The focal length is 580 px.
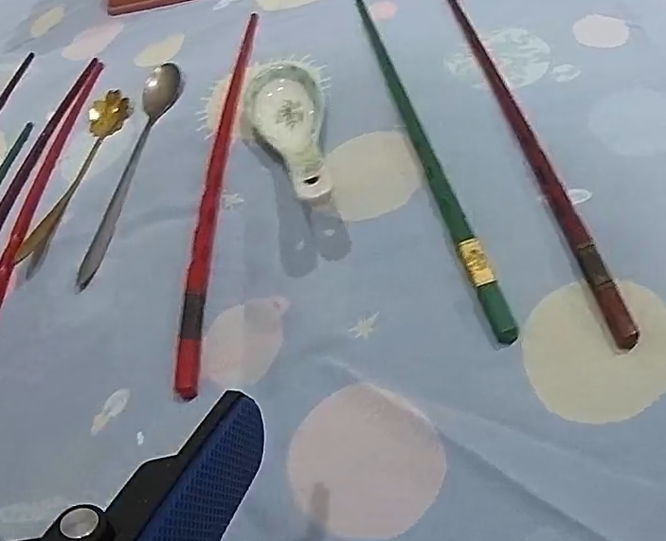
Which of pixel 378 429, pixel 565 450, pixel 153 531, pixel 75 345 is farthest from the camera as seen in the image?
pixel 75 345

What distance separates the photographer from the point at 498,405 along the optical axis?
17.1 cm

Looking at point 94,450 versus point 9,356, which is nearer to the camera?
point 94,450

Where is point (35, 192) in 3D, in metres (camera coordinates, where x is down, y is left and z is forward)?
(-0.038, 0.167, 0.292)

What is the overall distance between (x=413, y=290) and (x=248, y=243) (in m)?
0.073

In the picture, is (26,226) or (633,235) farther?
(26,226)

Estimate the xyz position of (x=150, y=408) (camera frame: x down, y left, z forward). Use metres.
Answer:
(0.049, 0.068, 0.202)

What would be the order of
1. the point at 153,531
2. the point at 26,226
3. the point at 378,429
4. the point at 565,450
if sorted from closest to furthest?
the point at 153,531 → the point at 565,450 → the point at 378,429 → the point at 26,226

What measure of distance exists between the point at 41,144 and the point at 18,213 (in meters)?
0.051

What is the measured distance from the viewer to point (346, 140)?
26.0cm

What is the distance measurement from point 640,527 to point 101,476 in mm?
175

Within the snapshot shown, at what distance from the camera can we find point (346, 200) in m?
0.238

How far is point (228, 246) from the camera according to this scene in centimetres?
23.8

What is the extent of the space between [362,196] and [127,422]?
0.128 m

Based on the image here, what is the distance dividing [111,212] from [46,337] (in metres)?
0.068

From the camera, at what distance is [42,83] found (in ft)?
1.185

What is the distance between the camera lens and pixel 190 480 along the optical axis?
3.59 inches

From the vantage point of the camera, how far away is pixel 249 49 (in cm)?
32.1

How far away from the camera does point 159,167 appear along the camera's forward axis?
279mm

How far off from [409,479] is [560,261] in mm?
92

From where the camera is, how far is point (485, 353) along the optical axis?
7.18 inches

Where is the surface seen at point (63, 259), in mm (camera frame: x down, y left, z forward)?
(-3, 129, 258)

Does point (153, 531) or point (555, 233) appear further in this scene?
point (555, 233)
